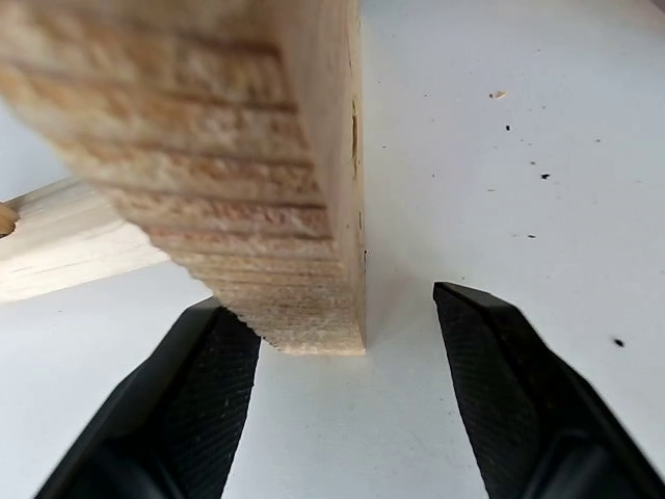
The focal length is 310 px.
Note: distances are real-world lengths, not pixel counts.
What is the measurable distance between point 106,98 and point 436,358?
9.0 centimetres

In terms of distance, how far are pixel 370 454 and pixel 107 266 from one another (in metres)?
0.11

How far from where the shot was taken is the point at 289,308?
68mm

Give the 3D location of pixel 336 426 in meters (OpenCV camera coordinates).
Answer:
(-0.002, 0.044, 0.089)

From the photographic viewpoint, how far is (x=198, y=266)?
5.6cm

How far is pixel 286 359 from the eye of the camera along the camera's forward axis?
9.7 centimetres

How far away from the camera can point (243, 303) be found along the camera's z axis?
6.6 cm

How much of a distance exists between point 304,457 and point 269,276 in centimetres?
5.7

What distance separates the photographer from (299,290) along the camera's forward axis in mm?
62

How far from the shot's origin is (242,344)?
0.08 m

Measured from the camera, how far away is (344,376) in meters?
0.10

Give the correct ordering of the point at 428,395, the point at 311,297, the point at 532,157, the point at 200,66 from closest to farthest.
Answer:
the point at 200,66 → the point at 311,297 → the point at 428,395 → the point at 532,157

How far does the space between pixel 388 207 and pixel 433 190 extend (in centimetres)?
1.9

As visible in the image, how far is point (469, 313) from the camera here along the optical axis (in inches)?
3.17

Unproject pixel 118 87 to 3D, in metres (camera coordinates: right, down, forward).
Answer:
(-0.023, -0.019, 0.032)

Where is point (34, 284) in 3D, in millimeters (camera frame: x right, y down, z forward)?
(-118, 6, 120)

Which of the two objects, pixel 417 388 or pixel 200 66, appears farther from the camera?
pixel 417 388

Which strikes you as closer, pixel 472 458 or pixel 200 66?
pixel 200 66

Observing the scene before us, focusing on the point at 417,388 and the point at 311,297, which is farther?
the point at 417,388

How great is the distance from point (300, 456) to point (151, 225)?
7.2 centimetres

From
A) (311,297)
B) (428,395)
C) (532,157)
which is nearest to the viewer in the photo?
(311,297)

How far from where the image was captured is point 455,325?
0.09 meters
